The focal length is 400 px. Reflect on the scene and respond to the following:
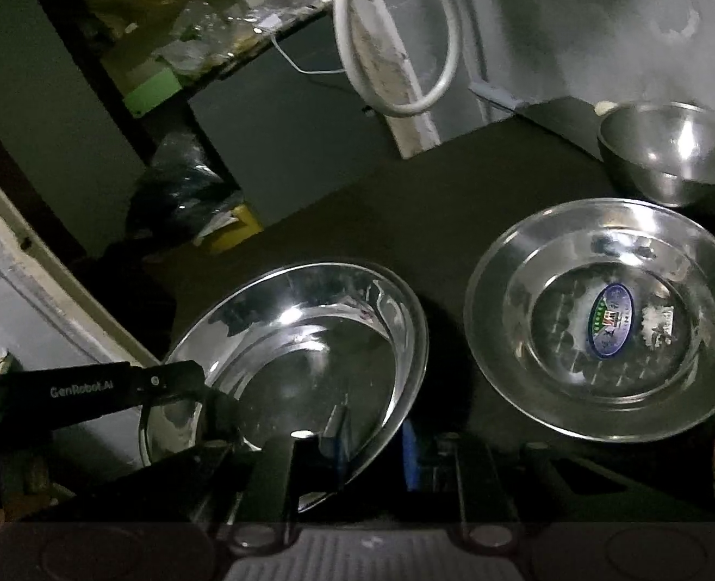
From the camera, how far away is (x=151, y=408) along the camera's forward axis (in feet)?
0.57

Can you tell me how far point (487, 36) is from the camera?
0.46m

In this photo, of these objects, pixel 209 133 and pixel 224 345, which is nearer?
pixel 224 345

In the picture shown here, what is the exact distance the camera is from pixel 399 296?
0.19 meters

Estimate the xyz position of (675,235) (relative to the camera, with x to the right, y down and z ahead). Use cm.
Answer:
(17.4, -3.5, 17.2)

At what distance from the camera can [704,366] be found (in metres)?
0.13

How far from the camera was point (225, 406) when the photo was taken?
0.21 metres

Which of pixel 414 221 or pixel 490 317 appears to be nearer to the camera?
pixel 490 317

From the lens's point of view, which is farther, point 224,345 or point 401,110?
point 401,110

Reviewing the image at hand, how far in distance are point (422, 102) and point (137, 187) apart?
4.649 feet

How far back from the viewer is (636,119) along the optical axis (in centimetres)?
23.1

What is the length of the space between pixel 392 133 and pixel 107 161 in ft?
4.59

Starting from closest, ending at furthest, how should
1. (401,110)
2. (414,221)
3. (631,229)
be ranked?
1. (631,229)
2. (414,221)
3. (401,110)

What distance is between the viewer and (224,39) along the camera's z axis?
141.0 cm

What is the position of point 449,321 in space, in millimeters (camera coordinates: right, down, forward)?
(54, 18, 234)

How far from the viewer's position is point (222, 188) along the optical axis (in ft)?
4.86

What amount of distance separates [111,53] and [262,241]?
165.8 cm

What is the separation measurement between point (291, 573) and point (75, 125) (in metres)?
1.88

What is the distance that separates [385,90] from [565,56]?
326 mm

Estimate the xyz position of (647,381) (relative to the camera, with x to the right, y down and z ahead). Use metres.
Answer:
(0.134, 0.039, 0.149)

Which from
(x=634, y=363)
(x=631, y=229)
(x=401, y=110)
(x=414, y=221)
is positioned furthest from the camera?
(x=401, y=110)

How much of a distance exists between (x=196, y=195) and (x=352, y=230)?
1.30 m

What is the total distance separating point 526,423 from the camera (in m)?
0.17
